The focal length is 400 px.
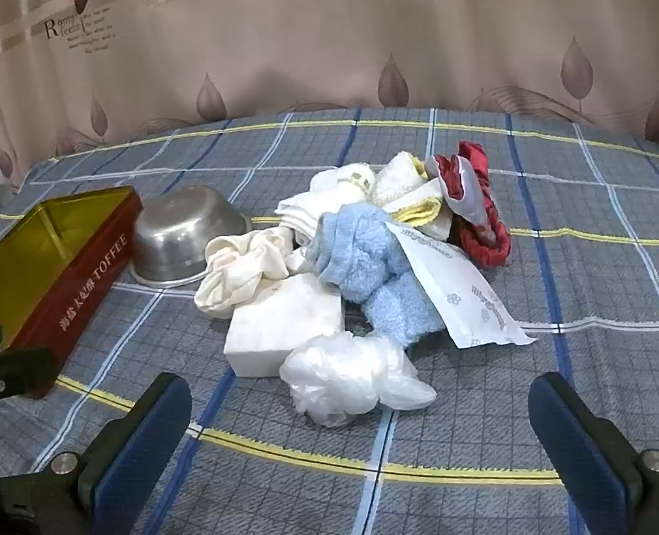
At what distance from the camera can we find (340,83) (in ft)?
1.757

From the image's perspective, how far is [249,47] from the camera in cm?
51.8

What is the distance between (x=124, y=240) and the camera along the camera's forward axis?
360mm

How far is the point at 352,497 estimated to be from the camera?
0.573ft

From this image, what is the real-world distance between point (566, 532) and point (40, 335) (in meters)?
0.356

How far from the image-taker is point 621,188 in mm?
356

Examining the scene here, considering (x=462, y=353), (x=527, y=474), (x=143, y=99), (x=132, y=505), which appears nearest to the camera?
(x=132, y=505)

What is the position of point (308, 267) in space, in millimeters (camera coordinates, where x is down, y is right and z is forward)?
(0, -14, 283)

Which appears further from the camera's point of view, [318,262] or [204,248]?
[204,248]

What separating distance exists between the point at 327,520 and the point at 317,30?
1.813 ft

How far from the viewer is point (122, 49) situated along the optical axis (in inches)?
21.30

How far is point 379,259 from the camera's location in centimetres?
24.4

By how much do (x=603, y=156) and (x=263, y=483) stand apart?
0.513m

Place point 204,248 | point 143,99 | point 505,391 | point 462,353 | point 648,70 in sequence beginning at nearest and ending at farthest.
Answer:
point 505,391
point 462,353
point 204,248
point 648,70
point 143,99

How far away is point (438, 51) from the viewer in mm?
464

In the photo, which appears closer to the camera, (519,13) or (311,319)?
(311,319)

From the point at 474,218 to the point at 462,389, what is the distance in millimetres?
113

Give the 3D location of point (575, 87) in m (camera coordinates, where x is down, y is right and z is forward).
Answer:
(-0.255, 0.342, 0.448)

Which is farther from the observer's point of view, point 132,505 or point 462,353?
point 462,353

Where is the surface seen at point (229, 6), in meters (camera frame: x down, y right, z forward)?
(-0.374, -0.152, 0.482)

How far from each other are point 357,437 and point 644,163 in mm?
496

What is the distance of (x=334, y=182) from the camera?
333 mm

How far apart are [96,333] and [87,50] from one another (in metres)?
0.572
